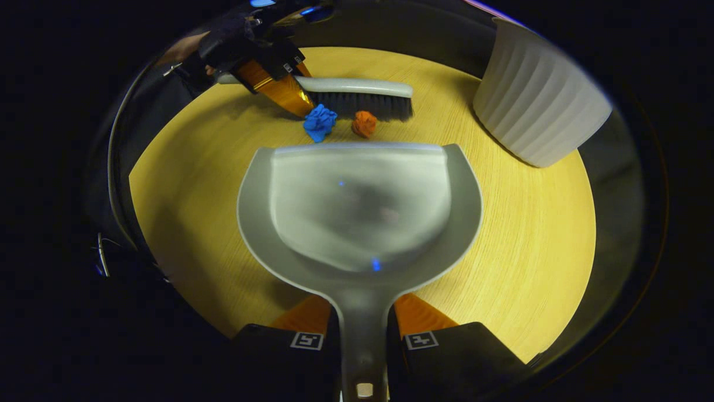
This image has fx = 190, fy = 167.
I need the actual distance from point (x=519, y=169) to point (x=225, y=279), not the on-screen one. Use a full sentence. Taking depth into account, point (x=519, y=169) and point (x=225, y=279) are 16 in apart.
how far away is point (x=505, y=142) from the camera in this shot
Tell me briefly. Point (x=505, y=142) is at a depth of 7 in.
Depth to point (x=326, y=128), please. Tell me briefly. Measured from the camera, point (x=326, y=128) is 8 in away.
